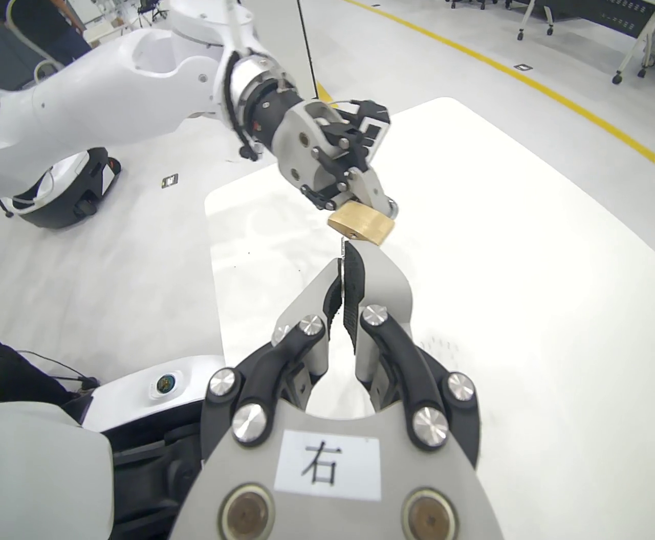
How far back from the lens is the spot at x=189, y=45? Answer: It's about 20.9 centimetres away.
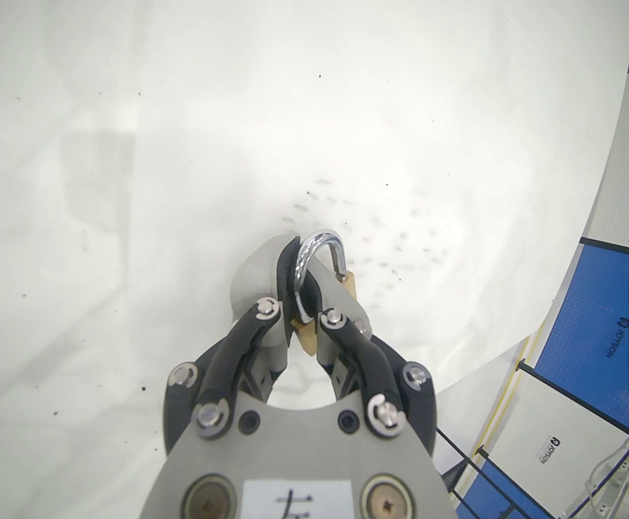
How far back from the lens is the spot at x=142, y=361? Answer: It's about 12.2 centimetres away.
